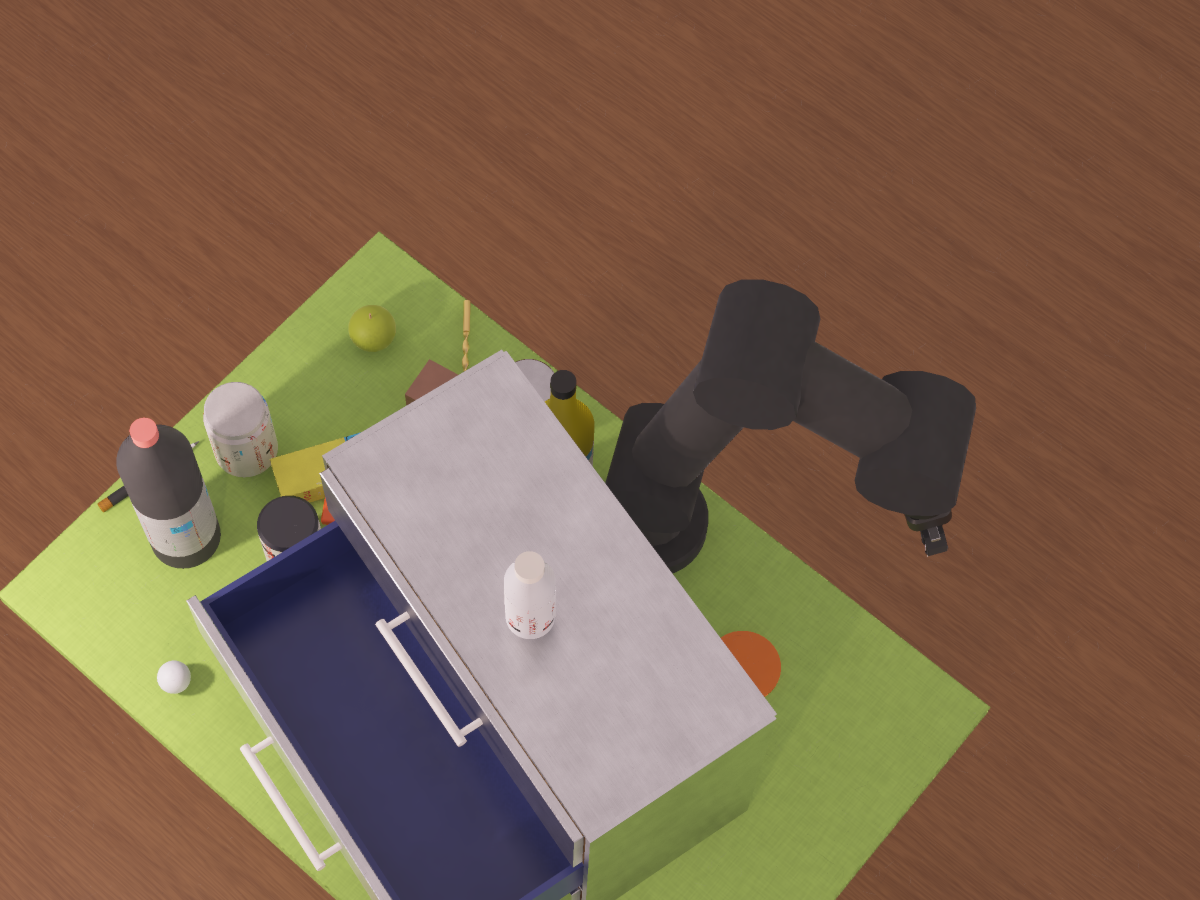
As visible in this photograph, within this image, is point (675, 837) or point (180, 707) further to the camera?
point (180, 707)

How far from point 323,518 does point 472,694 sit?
20.36 inches

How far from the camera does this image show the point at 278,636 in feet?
8.213

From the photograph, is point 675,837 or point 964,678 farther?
point 964,678

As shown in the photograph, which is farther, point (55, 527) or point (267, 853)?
point (55, 527)

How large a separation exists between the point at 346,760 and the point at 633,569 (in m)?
0.419

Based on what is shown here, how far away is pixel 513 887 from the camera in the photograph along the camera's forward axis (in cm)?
238.6

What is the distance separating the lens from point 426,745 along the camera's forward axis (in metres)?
2.452

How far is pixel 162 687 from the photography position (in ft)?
8.464

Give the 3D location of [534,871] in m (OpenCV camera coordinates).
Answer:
(-0.073, 0.469, 2.394)

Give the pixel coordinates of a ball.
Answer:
(173, 677)

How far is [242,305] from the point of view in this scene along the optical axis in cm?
382.6

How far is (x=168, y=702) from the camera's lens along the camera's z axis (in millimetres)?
2599

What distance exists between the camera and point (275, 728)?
235.0 centimetres

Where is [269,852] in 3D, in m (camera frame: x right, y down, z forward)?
(-0.525, 0.639, 3.415)

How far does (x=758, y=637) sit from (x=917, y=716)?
0.705 ft

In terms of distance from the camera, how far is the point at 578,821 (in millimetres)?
2185

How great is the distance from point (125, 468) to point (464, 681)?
0.499m
